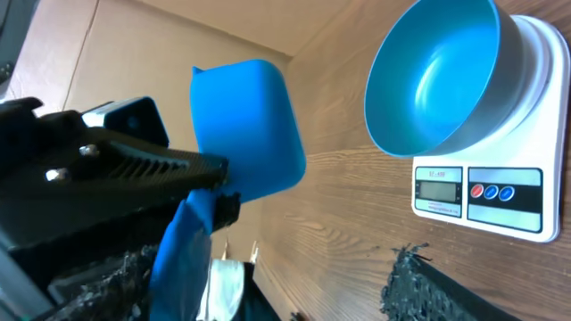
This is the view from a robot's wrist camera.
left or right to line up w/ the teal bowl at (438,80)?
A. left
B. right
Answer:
B
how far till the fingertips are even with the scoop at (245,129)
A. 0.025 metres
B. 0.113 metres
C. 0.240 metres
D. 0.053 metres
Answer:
D
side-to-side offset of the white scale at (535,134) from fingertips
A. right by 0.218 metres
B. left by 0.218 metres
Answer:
A
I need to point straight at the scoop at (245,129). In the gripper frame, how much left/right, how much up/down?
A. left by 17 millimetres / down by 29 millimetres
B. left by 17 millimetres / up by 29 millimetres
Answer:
B
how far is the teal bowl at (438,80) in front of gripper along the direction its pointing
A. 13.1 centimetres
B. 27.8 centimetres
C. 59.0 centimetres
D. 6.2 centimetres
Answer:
B
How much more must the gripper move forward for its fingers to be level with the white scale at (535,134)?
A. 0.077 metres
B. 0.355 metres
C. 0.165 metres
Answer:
C
